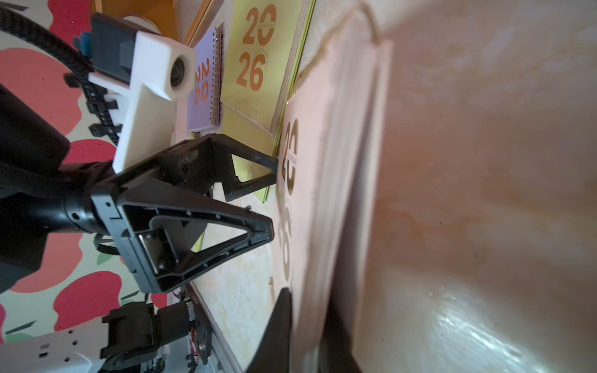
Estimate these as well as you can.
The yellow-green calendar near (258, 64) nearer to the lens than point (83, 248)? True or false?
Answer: True
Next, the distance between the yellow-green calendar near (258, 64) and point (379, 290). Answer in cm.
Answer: 23.7 cm
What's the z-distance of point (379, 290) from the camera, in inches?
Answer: 5.4 in
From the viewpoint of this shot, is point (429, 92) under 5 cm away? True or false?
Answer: False
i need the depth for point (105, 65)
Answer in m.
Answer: 0.123 m
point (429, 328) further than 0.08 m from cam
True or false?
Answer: True
